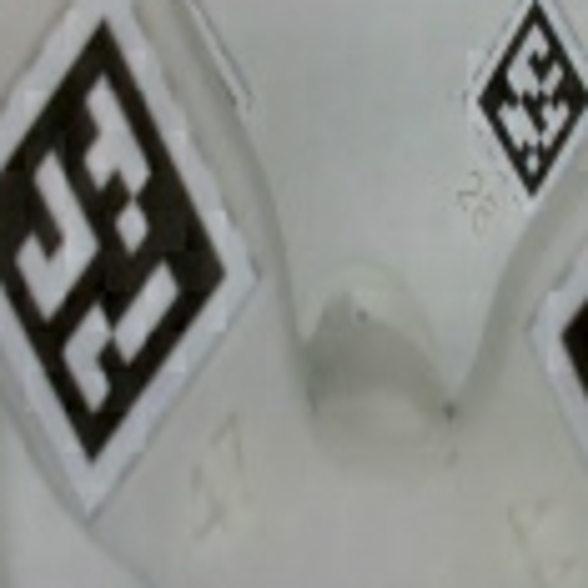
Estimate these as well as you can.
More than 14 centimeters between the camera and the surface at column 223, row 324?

Nope.

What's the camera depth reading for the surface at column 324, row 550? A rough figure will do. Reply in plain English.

9 centimeters, roughly.

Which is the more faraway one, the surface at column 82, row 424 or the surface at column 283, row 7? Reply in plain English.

The surface at column 283, row 7 is the farther one.

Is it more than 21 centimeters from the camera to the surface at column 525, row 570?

Nope.

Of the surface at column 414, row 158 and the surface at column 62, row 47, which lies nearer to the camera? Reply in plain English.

Pretty sure it's the surface at column 62, row 47.

